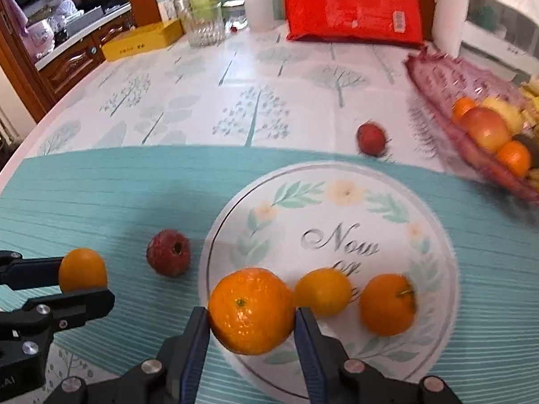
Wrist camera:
1. Looking at the gripper camera image, is the dark red fruit at (x=169, y=248) narrower than 3in? Return a boolean.
True
2. Give the horizontal direction the dark red fruit at (x=169, y=248) has to move in to be centred in the image.
right
3. Based on the image, is the orange at (x=251, y=309) more than 0.71in across? Return a boolean.
True
4. Which way across the photo must the orange at (x=251, y=309) be dragged so that it reaches the dark red fruit at (x=169, y=248)? Answer right or left.
left
5. With the yellow box at (x=156, y=35) as the goal, is the required motion of the orange at (x=251, y=309) to the left or to the right in the image?
left
6. To get to the orange at (x=251, y=309), does the yellow box at (x=156, y=35) need to travel up or down in the frame?
down
7. To get the dark red fruit at (x=169, y=248) to the yellow box at (x=156, y=35), which way does it have to go in the frame: down or up?
up
